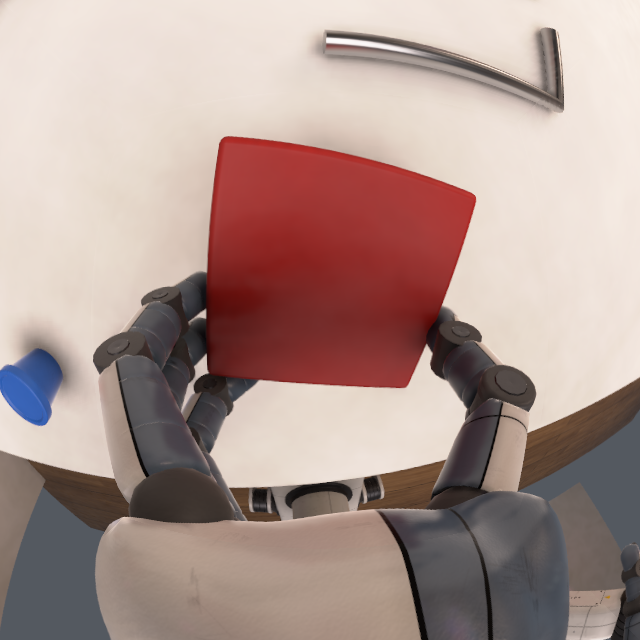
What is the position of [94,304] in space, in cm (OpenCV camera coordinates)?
(-16.9, -1.2, 17.3)

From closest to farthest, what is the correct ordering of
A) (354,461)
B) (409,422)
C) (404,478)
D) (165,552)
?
(165,552) < (409,422) < (354,461) < (404,478)

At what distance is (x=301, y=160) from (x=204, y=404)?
10.1 cm

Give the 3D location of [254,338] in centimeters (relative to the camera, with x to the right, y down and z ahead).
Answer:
(-2.7, 0.8, 11.7)

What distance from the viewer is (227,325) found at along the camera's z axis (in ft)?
0.370

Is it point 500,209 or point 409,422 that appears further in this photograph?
point 409,422

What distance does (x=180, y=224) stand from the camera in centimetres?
15.8

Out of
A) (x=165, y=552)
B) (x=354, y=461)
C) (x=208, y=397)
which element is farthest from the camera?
(x=354, y=461)

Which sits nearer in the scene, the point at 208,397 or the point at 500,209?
the point at 208,397

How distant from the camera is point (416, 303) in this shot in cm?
11.8

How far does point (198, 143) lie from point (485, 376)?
181 millimetres

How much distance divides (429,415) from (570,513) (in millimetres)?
7182

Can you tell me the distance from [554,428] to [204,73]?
3148 millimetres

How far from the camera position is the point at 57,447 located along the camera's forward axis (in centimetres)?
25.0

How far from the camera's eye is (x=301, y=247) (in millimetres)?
101

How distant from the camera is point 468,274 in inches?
7.85

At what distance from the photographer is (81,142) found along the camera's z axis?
0.117 m

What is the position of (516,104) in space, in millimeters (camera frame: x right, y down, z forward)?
(142, -156, 135)

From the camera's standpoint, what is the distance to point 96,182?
0.133m

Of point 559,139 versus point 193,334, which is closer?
point 193,334

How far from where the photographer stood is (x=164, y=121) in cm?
12.5

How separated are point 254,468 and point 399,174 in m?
0.304

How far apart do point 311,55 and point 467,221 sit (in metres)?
0.129
